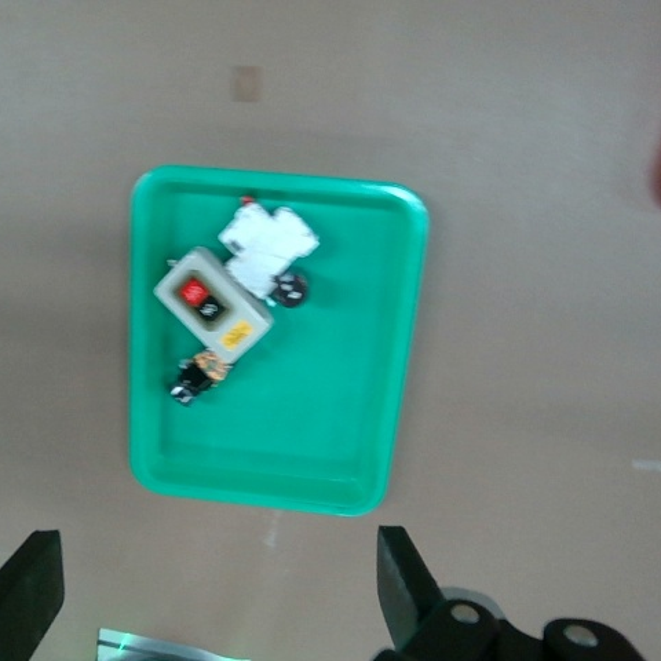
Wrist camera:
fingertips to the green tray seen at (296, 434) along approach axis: 39 centimeters
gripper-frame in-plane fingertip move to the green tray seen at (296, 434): 5 centimeters right, 7 centimeters down
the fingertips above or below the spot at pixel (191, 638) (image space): above
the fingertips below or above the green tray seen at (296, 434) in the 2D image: below
